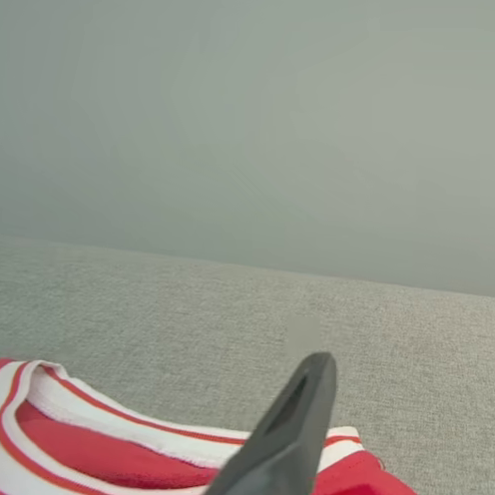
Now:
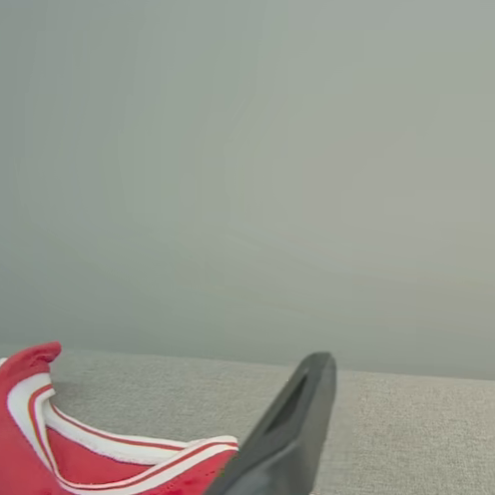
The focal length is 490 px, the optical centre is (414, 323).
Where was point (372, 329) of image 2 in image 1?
[392, 245]
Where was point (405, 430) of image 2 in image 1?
[429, 344]
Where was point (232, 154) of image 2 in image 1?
[240, 31]
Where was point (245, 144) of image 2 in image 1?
[255, 18]
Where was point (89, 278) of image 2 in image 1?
[87, 175]
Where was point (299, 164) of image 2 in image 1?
[317, 45]
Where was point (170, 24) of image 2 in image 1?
out of view
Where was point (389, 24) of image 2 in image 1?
out of view
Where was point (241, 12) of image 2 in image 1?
out of view
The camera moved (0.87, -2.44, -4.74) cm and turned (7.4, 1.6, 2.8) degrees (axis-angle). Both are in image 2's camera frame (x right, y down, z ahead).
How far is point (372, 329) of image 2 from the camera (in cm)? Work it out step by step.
Same point in image 1: (392, 245)
Lens distortion: small
Corrected for the turn = (392, 245) rotated by (-7.4, -1.6, -2.8) degrees = (376, 310)
Shift in y = 310 − 329 = -19 px
Pixels from centre = 310 − 323 = -13 px
Depth = (focal length × move down − pixels from centre × move ahead) ÷ shift = (490 × (-2.44) − (-13) × (-4.74)) ÷ (-19) = (-1195.6 − 61.62) ÷ (-19) = -1257.22 ÷ (-19) = 66.2 cm
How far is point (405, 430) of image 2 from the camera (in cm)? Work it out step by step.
Same point in image 1: (429, 344)
Lens distortion: small
Corrected for the turn = (429, 344) rotated by (-7.4, -1.6, -2.8) degrees = (418, 408)
Shift in y = 408 − 430 = -22 px
Pixels from centre = 408 − 323 = 85 px
Depth = (focal length × move down − pixels from centre × move ahead) ÷ shift = (490 × (-2.44) − 85 × (-4.74)) ÷ (-22) = (-1195.6 − (-402.9)) ÷ (-22) = -792.7 ÷ (-22) = 36.0 cm
